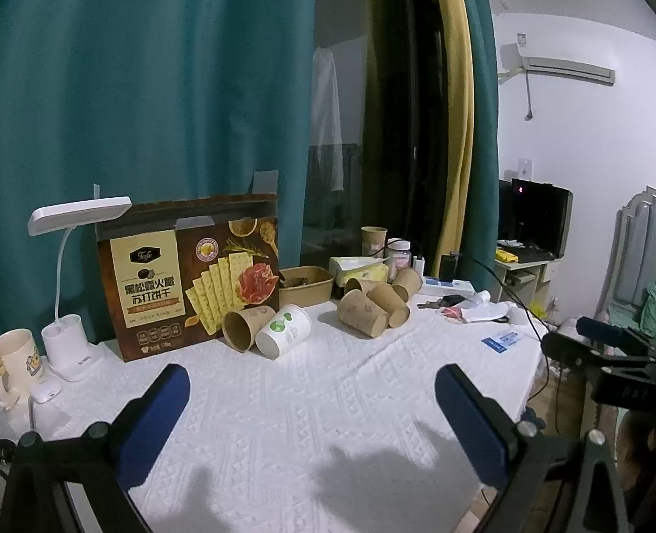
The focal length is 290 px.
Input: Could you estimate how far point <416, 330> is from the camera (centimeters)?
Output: It's about 58.0 cm away.
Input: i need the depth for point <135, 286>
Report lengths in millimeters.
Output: Somewhere near 394 mm.
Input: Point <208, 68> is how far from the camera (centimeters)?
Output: It's roughly 47.1 cm from the lens.
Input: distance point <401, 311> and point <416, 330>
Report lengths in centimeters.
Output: approx 5.5 cm
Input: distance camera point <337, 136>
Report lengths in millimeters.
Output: The depth is 1473 mm.
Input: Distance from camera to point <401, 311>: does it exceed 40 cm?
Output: yep
